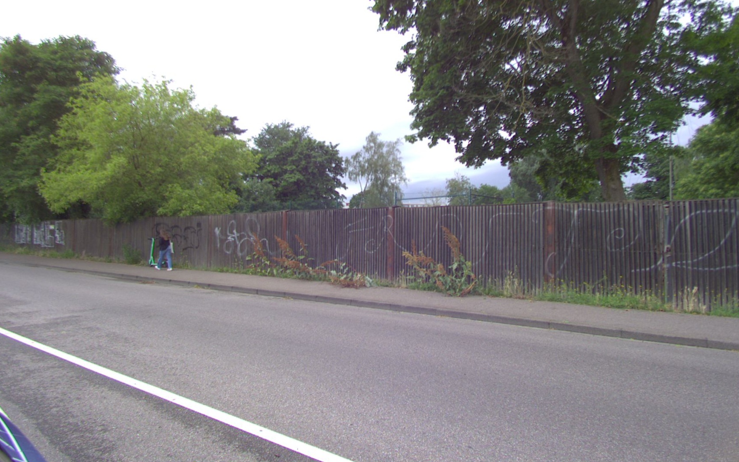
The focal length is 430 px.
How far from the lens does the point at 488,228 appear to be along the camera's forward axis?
1014cm

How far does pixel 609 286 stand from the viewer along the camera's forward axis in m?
8.87

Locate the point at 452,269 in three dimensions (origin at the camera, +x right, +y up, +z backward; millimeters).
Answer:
(2011, -909, -10645)

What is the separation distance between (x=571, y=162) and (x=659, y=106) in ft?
20.7

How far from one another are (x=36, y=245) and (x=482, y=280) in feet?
92.5

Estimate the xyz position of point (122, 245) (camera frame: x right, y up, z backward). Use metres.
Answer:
(-11.53, -0.67, -19.64)

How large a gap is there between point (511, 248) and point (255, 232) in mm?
8529

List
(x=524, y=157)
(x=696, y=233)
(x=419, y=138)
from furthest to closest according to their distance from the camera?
(x=524, y=157)
(x=419, y=138)
(x=696, y=233)

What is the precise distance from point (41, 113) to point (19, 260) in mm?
7954

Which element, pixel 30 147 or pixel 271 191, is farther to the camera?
pixel 271 191

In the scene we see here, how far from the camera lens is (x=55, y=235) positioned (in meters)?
24.0

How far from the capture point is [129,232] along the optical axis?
19.4 meters

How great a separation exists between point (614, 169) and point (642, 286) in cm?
981

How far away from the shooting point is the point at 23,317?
7467mm

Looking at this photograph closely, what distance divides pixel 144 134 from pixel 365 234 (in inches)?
553

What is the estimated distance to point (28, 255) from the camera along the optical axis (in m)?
25.3

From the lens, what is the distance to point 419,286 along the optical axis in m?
10.8

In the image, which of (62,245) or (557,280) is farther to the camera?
(62,245)

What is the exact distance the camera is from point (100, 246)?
2111cm

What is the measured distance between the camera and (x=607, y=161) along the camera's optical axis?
16860 millimetres

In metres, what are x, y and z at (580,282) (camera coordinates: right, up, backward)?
(4.34, -1.03, -9.12)

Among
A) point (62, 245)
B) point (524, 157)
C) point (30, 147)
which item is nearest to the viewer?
point (524, 157)

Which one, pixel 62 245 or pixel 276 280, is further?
pixel 62 245
